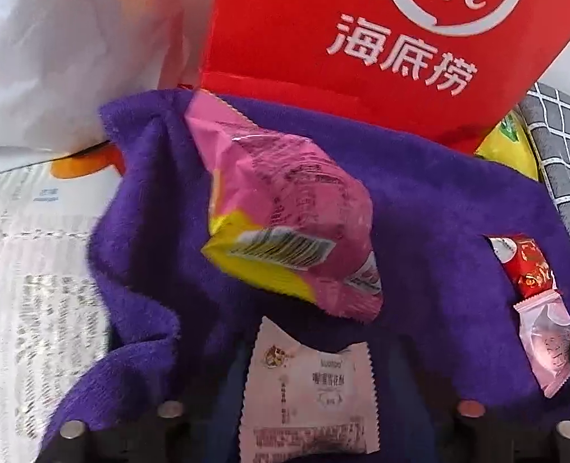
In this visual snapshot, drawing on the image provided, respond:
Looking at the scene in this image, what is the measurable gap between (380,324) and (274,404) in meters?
0.08

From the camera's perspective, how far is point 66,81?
0.13m

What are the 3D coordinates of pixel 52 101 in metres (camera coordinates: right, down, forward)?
(-0.118, -0.066, 0.136)

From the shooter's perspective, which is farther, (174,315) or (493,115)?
(493,115)

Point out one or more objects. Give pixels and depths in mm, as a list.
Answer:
- white snack packet [307, 404]: 125 mm
- purple towel [439, 230]: 224 mm

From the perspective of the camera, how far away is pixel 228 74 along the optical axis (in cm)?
18.4

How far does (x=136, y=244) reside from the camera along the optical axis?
0.426ft

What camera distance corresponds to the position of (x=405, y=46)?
170mm

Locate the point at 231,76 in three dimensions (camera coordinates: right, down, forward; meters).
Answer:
(-0.033, -0.090, 0.185)

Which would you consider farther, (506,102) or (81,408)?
(506,102)

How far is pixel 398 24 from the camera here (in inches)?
6.21

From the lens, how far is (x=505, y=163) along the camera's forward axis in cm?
26.2

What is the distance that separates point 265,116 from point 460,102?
132mm

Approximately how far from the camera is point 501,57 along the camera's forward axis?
0.557 feet

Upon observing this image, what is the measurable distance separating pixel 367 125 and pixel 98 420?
0.21 m

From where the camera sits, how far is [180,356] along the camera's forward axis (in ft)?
0.44

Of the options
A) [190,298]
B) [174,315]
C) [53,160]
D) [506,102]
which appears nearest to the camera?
[174,315]

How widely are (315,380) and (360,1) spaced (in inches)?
7.17
